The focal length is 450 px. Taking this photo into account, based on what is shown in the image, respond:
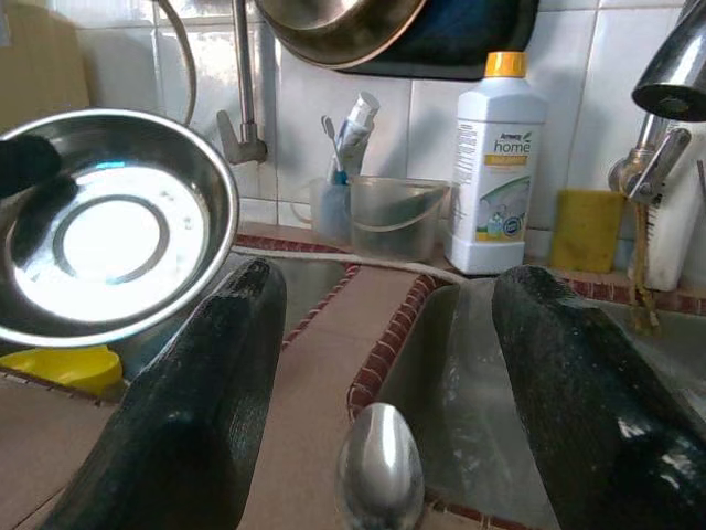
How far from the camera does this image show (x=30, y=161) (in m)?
0.24

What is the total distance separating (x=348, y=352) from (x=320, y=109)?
37.6 cm

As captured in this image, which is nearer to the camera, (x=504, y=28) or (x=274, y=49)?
(x=504, y=28)

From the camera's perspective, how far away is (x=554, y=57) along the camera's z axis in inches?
19.13

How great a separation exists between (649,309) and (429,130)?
31.3 centimetres

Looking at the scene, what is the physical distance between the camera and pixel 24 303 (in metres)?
0.24

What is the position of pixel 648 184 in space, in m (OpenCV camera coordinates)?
(0.284, -0.070, 0.423)

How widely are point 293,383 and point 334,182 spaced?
0.31m

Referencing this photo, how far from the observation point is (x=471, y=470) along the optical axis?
39.5cm

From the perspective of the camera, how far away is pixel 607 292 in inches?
18.46

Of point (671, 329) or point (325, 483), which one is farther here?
point (671, 329)

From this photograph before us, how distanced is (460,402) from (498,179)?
8.96 inches

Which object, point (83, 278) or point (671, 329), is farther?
point (671, 329)

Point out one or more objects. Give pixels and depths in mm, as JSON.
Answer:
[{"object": "white bottle", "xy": [499, 165], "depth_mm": 447}, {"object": "spoon", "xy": [380, 477], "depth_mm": 197}]

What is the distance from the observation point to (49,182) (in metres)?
0.26

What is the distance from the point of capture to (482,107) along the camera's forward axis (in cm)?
43.5

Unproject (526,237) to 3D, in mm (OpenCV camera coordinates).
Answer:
(215, -24, 545)

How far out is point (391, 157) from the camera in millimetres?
580
